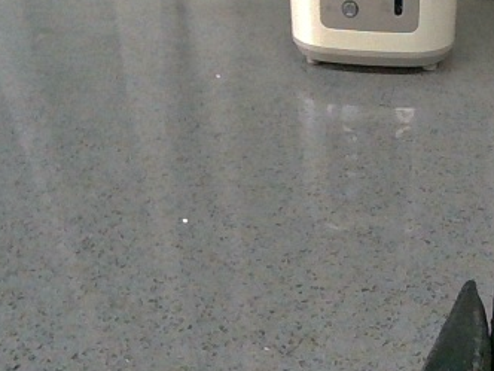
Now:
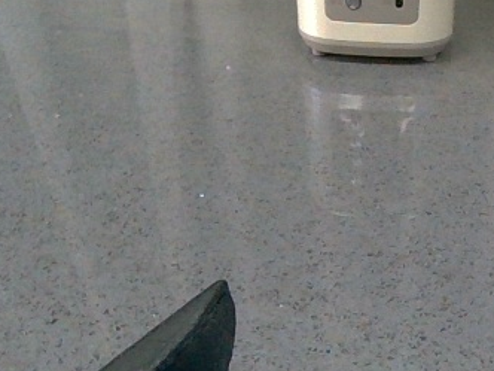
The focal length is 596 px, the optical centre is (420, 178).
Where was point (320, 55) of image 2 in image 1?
[315, 64]
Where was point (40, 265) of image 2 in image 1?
[6, 301]
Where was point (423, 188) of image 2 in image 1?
[422, 213]
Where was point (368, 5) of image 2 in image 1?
[365, 12]
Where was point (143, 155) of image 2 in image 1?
[124, 174]
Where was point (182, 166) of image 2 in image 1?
[165, 186]
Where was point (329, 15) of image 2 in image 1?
[325, 23]
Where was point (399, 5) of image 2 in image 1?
[398, 12]
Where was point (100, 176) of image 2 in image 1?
[77, 197]
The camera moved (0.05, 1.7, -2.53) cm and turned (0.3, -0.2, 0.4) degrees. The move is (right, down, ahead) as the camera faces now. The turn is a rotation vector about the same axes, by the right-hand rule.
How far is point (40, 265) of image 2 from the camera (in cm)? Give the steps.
In image 1: (6, 301)
Lens distortion: too large to triangulate
Depth: about 31.6 cm
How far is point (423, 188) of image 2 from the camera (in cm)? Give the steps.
In image 1: (422, 213)
Lens distortion: small
Without the rotation = (422, 213) rotated by (-0.3, 0.2, -0.4) degrees = (424, 216)
Shift in y = 216 - 188 = 28 px
Pixels from centre = 216 - 178 = 38 px
Depth = (focal length * move down - pixels from centre * move ahead) / shift = (596 * 1.7 - 38 * (-2.53)) / 28 = (1013.2 - (-96.14)) / 28 = 1109.34 / 28 = 39.6 cm
